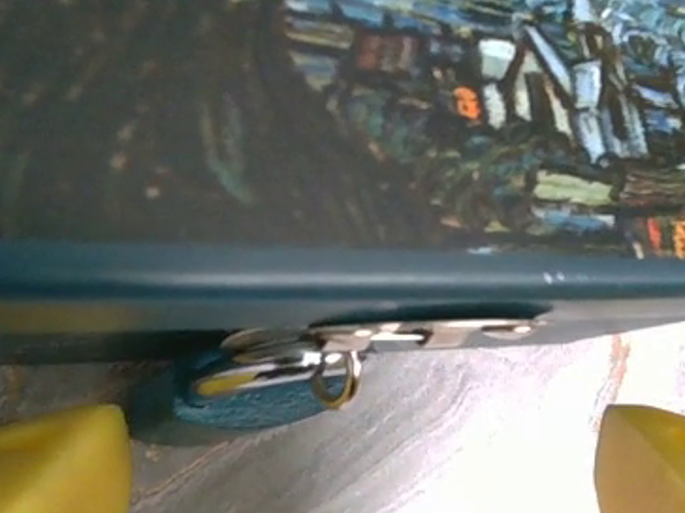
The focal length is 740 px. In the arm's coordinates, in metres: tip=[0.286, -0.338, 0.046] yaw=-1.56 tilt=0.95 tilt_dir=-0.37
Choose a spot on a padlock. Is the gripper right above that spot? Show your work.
Padlock: at (271, 369)
Going straight down, the gripper lands at: (277, 455)
Error right in the picture ≈ -0.017 m
Error up in the picture ≈ 0.007 m
Picture right, in the arm's axes = (cos(yaw), sin(yaw)) = (cos(-1.56), sin(-1.56)) = (0.011, -1.000)
Picture up, in the arm's axes = (-sin(yaw), cos(yaw)) = (1.000, 0.011)
Move = error right × picture right + error up × picture up = -0.017 × (0.011, -1.000) + 0.007 × (1.000, 0.011) = (0.007, 0.017) m
New position = tip + move = (0.286, -0.338) + (0.007, 0.017) = (0.293, -0.321) m
Distance to move = √(0.007² + 0.017²) = 0.018 m
Lined up (within 0.02 m)? 0.018 < 0.02, so yes
